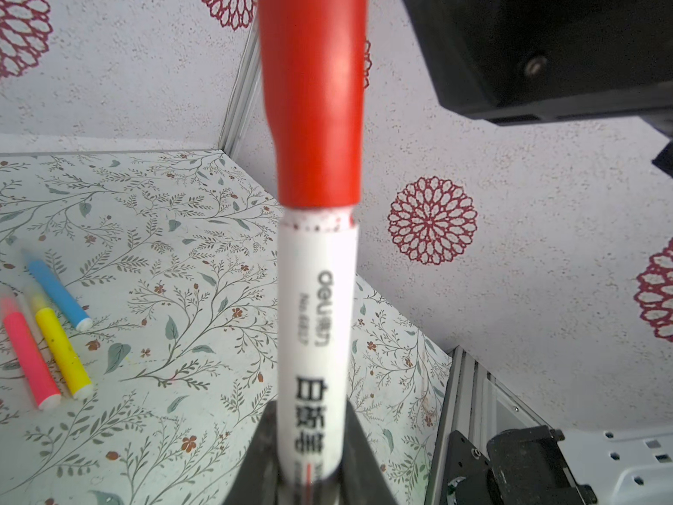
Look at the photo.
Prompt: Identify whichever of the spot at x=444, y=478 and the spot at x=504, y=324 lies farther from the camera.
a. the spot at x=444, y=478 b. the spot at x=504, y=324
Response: b

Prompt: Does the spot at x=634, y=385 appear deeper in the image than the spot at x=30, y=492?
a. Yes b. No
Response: a

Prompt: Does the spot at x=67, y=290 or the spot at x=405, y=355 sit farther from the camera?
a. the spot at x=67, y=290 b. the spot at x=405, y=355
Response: b

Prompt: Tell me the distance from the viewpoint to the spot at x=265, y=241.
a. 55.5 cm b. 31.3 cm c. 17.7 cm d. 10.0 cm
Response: a

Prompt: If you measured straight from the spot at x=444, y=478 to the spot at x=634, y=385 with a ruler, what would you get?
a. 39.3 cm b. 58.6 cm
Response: a

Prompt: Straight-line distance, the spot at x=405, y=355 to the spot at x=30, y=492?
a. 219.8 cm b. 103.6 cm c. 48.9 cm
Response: c

